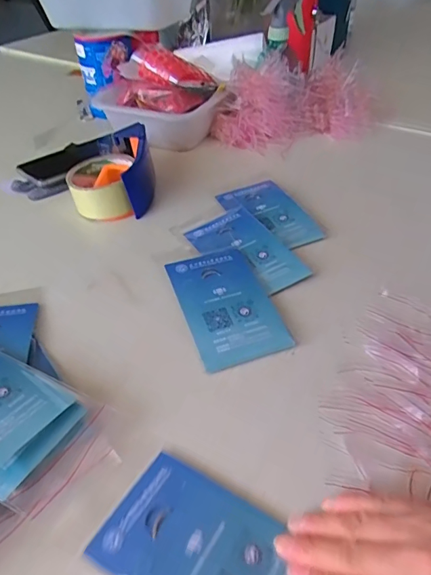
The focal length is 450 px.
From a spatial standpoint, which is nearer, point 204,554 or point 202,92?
point 204,554

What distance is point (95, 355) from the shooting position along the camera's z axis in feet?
1.26

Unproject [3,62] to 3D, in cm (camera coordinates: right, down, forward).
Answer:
(-50.6, -53.8, 108.5)

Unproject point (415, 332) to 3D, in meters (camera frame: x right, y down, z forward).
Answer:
(0.173, 0.039, 0.394)

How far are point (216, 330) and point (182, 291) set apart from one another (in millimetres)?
56

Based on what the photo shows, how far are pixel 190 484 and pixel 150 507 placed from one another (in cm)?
2.9

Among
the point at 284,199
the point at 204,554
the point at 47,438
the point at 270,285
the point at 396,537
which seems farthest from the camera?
the point at 284,199

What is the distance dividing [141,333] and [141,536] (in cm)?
16.4

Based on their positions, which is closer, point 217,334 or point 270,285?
point 217,334

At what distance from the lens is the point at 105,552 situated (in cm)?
27.2

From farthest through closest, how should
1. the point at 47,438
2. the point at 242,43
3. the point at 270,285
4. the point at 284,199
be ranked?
the point at 242,43
the point at 284,199
the point at 270,285
the point at 47,438

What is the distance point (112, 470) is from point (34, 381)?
95 millimetres

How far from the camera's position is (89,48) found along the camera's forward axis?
2.342ft

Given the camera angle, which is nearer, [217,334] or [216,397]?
[216,397]

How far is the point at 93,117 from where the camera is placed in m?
0.78

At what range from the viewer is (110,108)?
680mm

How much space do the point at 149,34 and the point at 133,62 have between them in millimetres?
107

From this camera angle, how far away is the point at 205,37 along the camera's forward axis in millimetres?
817

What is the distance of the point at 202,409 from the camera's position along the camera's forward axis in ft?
1.14

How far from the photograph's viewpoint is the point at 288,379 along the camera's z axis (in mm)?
369

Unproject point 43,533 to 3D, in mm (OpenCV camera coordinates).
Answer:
(-105, 149, 276)

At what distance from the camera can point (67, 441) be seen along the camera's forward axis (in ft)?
1.06

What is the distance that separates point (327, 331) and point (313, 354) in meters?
0.03
